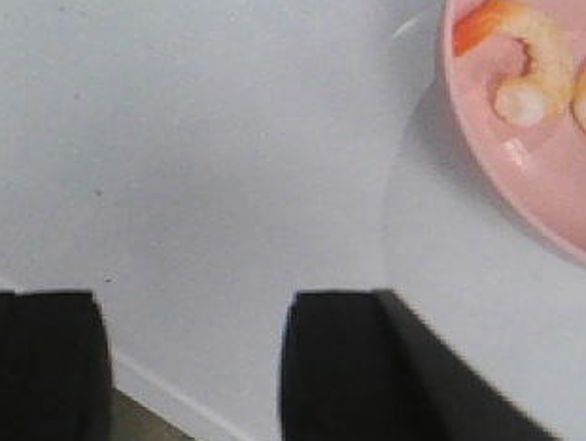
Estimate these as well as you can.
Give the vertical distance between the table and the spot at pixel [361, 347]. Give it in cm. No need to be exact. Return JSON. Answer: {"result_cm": 21}
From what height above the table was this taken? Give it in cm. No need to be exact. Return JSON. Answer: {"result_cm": 31}
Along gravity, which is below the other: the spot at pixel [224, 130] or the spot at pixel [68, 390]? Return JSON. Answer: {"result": "spot at pixel [224, 130]"}
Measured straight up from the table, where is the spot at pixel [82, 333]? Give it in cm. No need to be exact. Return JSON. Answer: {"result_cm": 21}
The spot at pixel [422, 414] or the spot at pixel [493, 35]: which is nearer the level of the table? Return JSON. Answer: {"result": "spot at pixel [493, 35]"}
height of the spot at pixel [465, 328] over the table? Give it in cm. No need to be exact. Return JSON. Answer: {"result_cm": 0}
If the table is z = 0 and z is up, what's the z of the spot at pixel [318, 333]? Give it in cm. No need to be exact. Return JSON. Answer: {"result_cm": 21}
